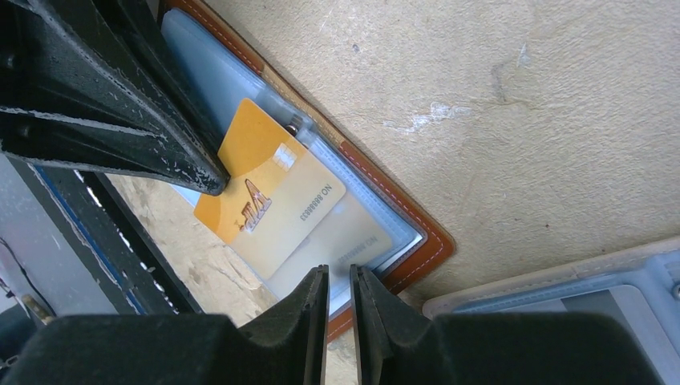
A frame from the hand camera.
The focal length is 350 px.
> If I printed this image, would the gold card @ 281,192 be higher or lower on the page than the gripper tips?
In the image, the gold card @ 281,192 appears higher than the gripper tips.
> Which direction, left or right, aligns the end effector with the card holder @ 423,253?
That's right.
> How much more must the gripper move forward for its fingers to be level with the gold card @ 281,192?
Roughly 2.2 cm ahead of the tips.
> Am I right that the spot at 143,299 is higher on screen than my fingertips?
No.
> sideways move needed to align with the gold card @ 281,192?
2.6 cm to the left, roughly.
